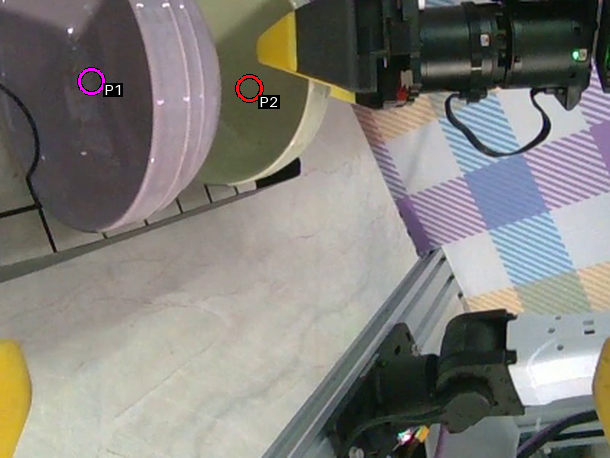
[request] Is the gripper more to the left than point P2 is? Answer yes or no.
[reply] no
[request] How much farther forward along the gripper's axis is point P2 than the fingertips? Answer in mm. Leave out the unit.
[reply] 305
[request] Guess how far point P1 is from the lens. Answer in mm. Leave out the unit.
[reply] 337
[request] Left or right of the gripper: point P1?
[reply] left
